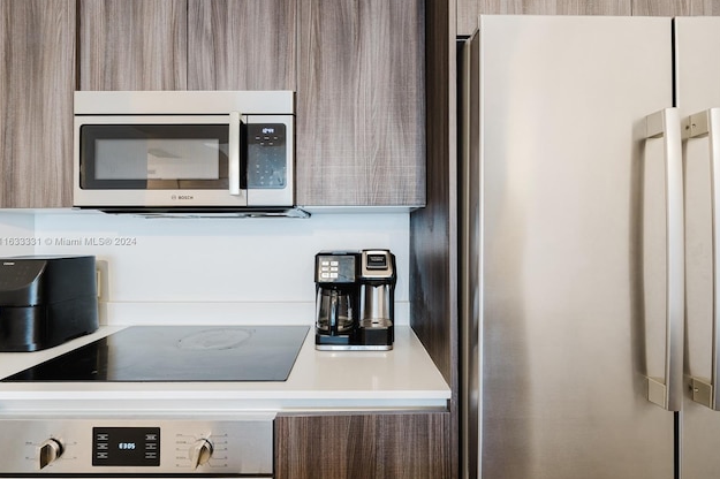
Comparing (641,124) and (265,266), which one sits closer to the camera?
(641,124)

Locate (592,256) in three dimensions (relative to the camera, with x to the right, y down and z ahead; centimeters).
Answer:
(49, 4, 90)

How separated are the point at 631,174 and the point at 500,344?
1.49 ft

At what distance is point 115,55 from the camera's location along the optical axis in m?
1.27

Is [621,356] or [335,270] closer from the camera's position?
[621,356]

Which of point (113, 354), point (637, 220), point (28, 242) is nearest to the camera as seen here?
point (637, 220)

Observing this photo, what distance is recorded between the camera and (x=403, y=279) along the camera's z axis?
1.63 meters

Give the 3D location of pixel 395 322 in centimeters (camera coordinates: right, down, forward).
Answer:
(14, 32, 163)

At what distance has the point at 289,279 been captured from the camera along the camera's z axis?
1.63 meters

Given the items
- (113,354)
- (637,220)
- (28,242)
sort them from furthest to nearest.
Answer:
(28,242)
(113,354)
(637,220)

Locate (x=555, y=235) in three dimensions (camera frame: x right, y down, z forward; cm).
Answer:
(42, -1, 90)

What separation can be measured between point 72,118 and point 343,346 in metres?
1.08

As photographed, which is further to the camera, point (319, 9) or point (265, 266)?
point (265, 266)

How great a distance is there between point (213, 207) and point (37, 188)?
21.0 inches

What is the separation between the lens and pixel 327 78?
1.27m

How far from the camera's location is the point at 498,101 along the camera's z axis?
0.91m

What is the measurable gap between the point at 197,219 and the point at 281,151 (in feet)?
1.85

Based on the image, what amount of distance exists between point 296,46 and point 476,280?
0.88m

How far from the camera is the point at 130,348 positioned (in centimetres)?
129

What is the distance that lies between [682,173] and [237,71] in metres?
1.16

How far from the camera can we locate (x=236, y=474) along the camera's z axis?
945 mm

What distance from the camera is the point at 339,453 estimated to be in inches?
37.7

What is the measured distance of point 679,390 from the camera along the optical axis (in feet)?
2.76
